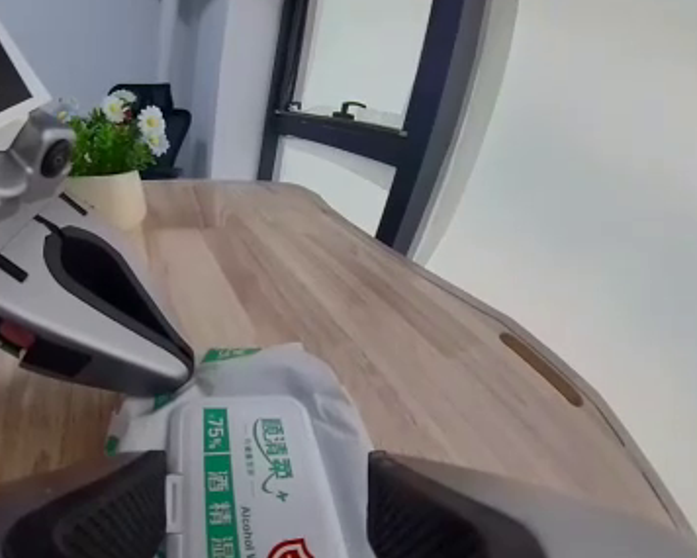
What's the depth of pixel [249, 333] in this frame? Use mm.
227 millimeters
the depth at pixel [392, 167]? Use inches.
35.4 inches
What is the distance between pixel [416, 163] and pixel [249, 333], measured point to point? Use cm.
68.8 centimeters
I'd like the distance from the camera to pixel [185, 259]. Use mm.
300 millimeters
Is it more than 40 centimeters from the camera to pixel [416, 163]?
Yes
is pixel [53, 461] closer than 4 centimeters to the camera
No
